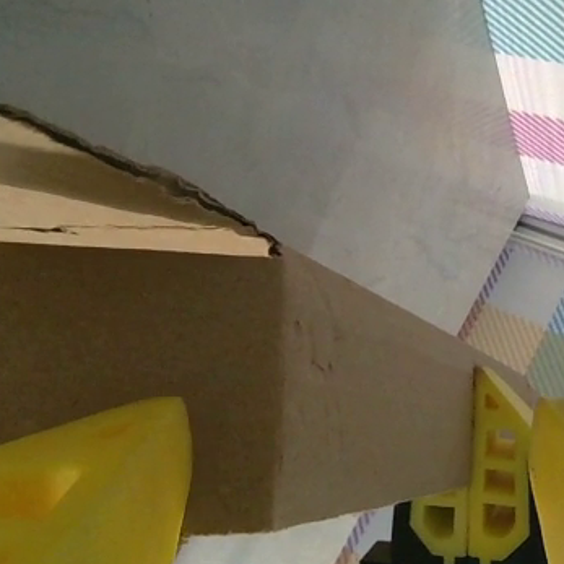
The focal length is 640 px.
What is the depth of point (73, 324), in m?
0.105
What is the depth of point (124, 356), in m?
0.102
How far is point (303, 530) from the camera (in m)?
0.604
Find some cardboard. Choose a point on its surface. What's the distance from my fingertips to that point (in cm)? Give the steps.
Where the fingertips would meet: pixel (362, 432), depth ~ 9.3 cm
Cardboard: pixel (327, 400), depth ~ 11.5 cm
Forward = object depth - fingertip depth = 11.5 - 9.3 = 2.2 cm
Right of the fingertips ~ -0.6 cm
Down from the fingertips ~ 0.3 cm
Straight-line distance = sqrt(forward**2 + right**2 + down**2) = sqrt(2.2**2 + (-0.6)**2 + 0.3**2) = 2.3 cm
